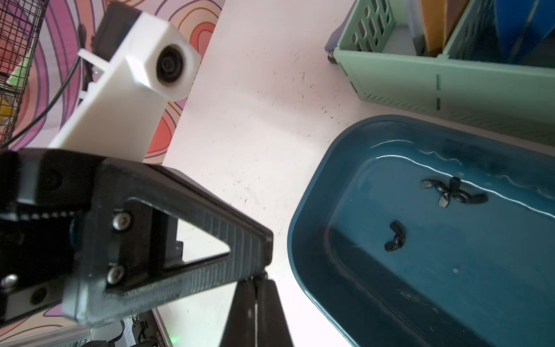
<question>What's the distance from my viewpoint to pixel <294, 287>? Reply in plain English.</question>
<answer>Around 0.277 m.</answer>
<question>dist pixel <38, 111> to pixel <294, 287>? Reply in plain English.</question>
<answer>It's about 0.544 m.</answer>
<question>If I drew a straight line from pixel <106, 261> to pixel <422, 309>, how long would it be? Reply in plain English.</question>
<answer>The distance is about 0.245 m.</answer>
